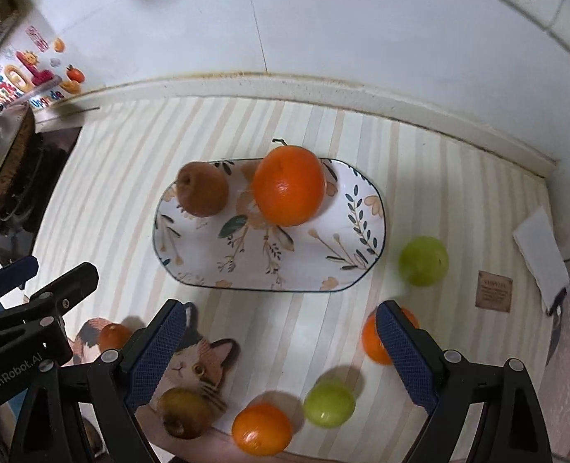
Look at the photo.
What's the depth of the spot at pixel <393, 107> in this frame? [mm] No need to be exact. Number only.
324
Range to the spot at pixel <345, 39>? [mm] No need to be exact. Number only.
248
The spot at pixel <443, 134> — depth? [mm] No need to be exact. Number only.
332
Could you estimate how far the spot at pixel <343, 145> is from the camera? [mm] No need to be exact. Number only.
337
